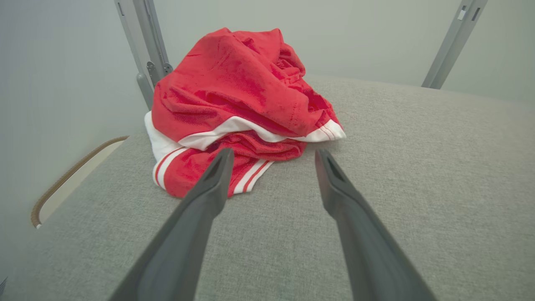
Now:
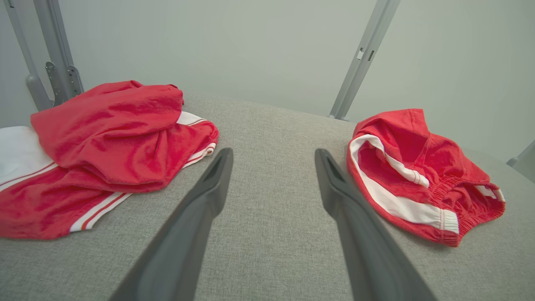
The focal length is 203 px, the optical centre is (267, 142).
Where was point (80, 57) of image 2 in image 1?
[171, 55]
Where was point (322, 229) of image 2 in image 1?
[478, 202]
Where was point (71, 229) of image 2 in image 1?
[234, 191]
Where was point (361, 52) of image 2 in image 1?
[463, 11]
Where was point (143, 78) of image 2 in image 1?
hidden
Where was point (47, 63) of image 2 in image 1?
[148, 63]
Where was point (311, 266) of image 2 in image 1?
[477, 239]
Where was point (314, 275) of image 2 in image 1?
[483, 248]
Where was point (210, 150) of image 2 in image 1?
[334, 121]
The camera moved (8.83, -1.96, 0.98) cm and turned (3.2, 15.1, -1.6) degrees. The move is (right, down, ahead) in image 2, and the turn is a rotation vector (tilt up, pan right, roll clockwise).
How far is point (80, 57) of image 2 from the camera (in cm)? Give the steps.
Same point in image 1: (171, 55)
Lens distortion: too large to triangulate
Estimated depth ≈ 68.9 cm
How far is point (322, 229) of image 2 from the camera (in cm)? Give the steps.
Same point in image 1: (478, 202)
Lens distortion: too large to triangulate
Estimated depth ≈ 22.1 cm
